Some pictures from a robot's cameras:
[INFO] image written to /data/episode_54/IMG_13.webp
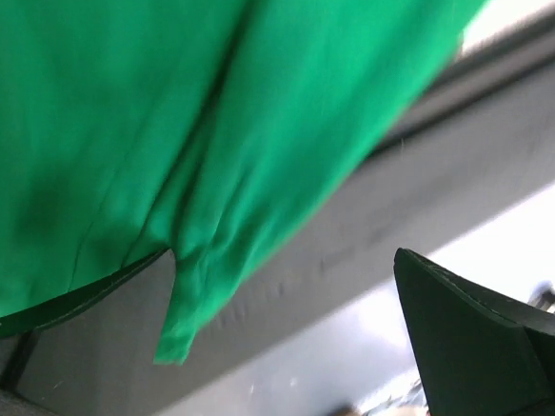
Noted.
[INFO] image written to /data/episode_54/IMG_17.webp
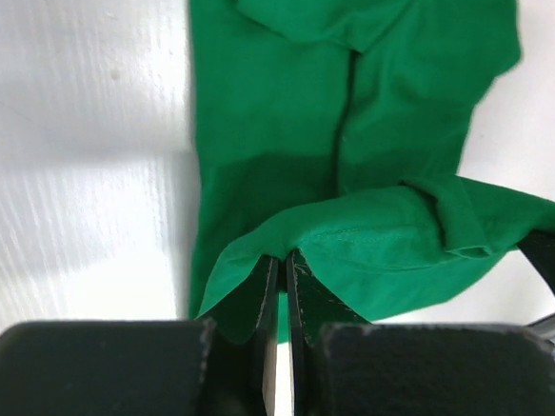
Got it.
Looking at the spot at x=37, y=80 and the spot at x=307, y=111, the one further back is the spot at x=307, y=111.
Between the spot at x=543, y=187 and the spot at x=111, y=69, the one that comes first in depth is the spot at x=111, y=69.
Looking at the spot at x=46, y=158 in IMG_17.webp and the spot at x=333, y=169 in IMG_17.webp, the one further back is the spot at x=333, y=169 in IMG_17.webp.
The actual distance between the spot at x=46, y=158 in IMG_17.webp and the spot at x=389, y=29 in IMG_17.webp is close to 0.187 metres.
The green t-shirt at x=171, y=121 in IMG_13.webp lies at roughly 0.116 metres from the camera.
